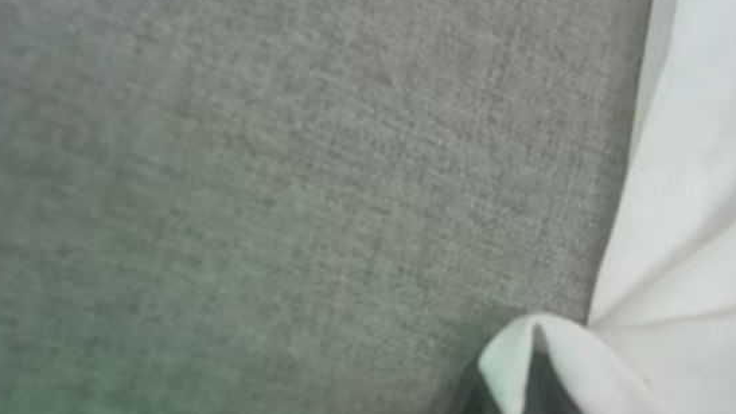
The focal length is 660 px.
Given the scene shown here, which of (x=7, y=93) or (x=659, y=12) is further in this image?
(x=659, y=12)

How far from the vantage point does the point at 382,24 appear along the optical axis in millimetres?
96

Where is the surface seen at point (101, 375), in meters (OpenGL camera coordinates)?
(-0.029, -0.019, -0.079)

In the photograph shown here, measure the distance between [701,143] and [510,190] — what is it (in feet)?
0.120

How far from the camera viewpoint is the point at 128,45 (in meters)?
0.089

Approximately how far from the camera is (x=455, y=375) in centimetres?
8.4

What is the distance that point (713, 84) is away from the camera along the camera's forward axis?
0.105 metres

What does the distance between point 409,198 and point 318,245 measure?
1.3 cm

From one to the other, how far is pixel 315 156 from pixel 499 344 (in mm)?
33

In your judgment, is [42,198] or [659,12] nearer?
[42,198]

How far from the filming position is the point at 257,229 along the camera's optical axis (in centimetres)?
8.5

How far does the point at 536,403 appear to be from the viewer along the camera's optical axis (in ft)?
0.254

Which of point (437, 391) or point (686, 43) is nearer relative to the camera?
point (437, 391)

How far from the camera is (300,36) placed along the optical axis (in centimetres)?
9.3

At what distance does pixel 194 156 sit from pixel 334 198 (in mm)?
17

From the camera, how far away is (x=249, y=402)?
8.0 cm

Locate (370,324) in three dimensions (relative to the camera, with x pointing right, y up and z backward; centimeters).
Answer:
(0.0, -1.5, -8.4)

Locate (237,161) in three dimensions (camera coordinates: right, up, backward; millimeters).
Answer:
(-15, 5, -87)

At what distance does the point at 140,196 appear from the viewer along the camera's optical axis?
0.084 meters
